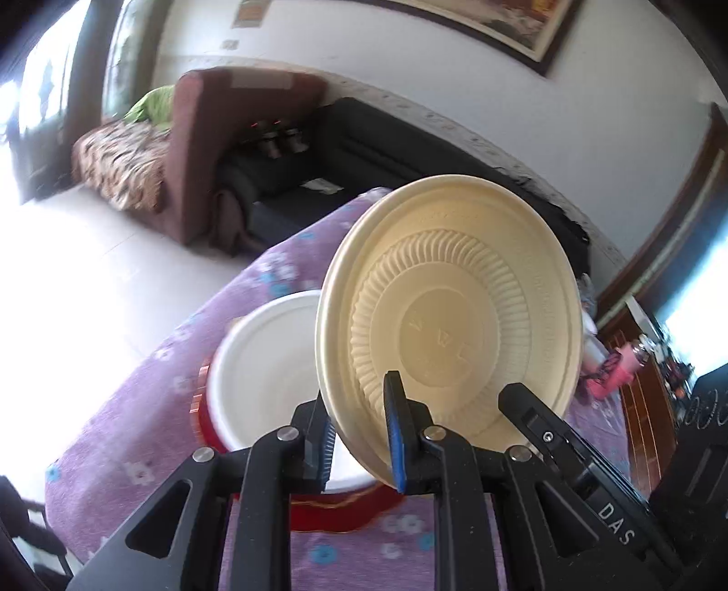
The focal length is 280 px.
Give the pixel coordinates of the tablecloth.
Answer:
(137, 418)

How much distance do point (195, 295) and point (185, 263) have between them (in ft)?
0.752

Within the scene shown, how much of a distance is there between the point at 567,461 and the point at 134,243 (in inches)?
69.70

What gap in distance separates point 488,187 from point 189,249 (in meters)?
1.545

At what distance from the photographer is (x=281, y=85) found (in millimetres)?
1020

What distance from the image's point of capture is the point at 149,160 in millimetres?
994

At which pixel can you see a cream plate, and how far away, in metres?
[451,328], 0.153 metres

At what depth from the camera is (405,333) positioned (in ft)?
0.476

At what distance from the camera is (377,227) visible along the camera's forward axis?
10.5 cm

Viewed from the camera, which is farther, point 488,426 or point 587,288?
point 587,288

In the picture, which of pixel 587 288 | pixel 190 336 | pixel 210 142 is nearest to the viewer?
pixel 190 336

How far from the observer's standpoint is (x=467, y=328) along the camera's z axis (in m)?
0.155

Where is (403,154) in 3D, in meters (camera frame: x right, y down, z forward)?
(0.214, -0.813, 1.335)

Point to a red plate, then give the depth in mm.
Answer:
[346, 509], 179 mm

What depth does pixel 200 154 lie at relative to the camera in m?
0.922

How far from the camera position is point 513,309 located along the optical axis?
0.499 ft

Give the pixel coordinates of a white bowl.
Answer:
[269, 378]

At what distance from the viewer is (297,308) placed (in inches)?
8.65

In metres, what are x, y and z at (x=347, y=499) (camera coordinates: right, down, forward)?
(-0.013, 0.157, 0.188)

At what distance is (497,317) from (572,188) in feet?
5.925

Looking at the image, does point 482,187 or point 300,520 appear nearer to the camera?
point 482,187
